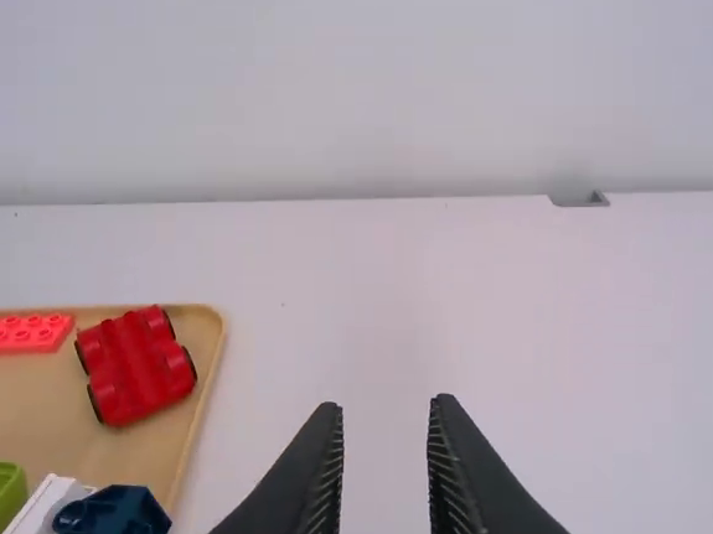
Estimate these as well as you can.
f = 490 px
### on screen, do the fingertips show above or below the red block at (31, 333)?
below

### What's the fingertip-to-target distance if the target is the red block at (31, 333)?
379 mm

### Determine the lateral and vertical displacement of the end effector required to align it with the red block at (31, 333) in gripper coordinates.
left 268 mm, down 144 mm

